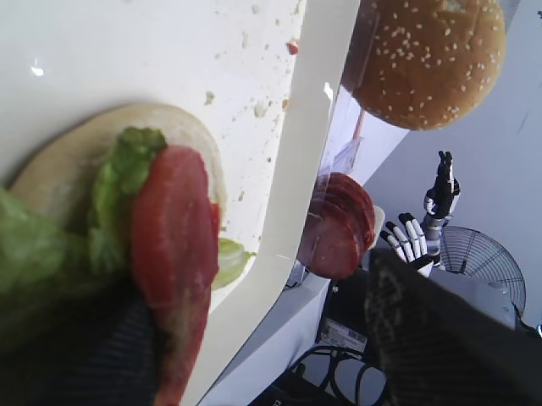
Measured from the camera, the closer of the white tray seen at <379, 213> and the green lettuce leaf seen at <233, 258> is the green lettuce leaf.
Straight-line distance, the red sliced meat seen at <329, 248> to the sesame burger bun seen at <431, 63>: 12.9 cm.
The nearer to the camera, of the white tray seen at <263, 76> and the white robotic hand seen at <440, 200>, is the white tray.
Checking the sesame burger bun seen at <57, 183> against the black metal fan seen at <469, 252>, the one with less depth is the sesame burger bun.
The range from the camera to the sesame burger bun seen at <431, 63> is 20.8 cm.
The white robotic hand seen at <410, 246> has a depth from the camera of 86.3 cm.
